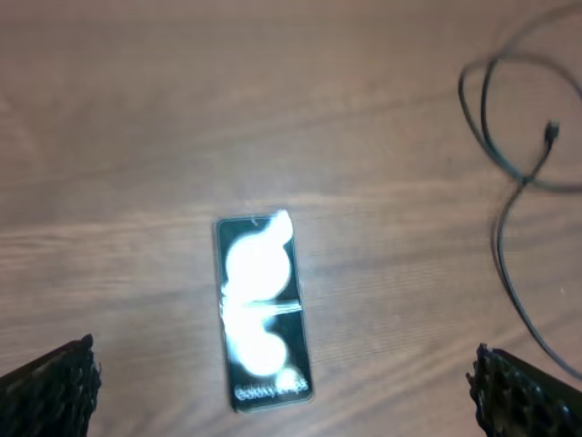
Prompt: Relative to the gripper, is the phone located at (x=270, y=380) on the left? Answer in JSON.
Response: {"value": true}

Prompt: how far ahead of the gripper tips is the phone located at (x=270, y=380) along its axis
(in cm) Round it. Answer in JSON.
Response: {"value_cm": 17}

